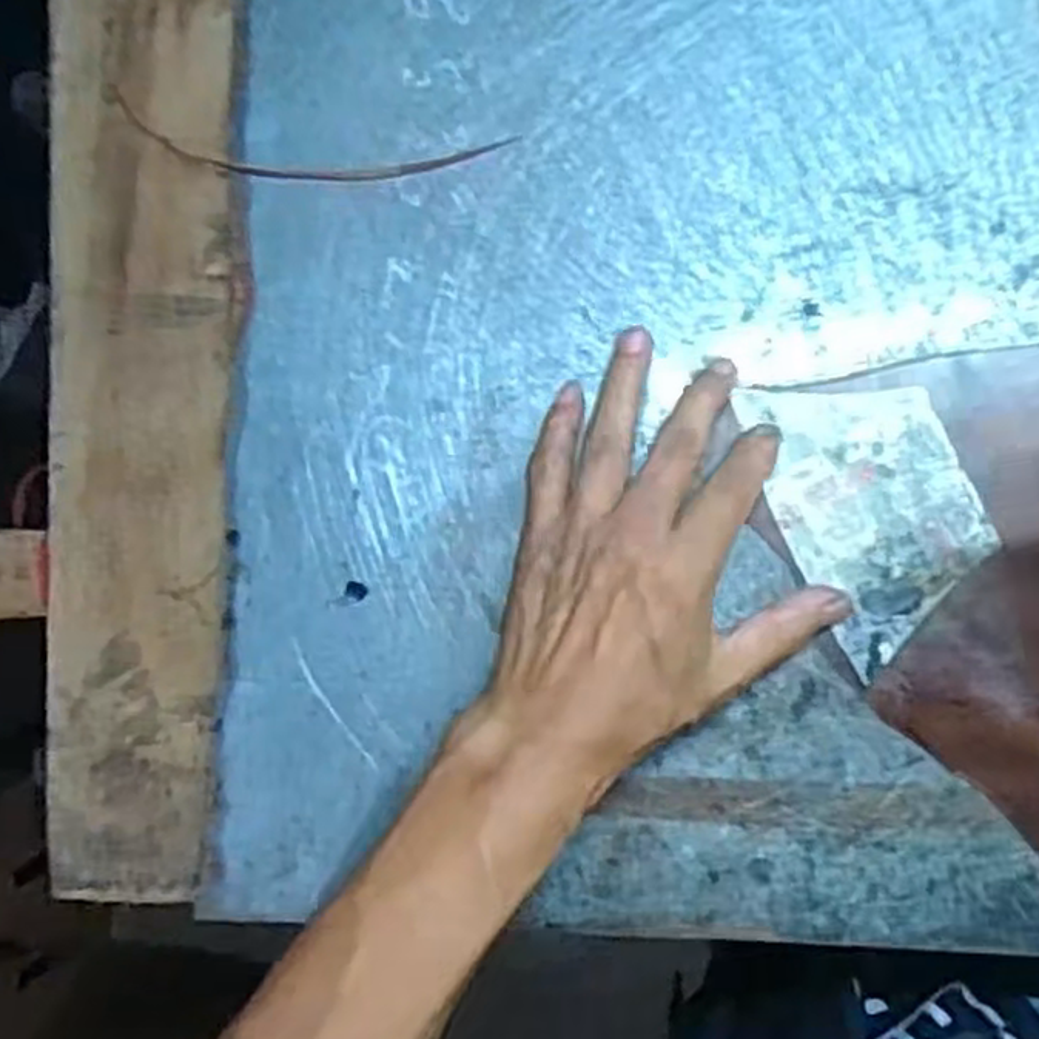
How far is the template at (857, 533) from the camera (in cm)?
42.1
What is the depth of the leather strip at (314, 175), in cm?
46.2
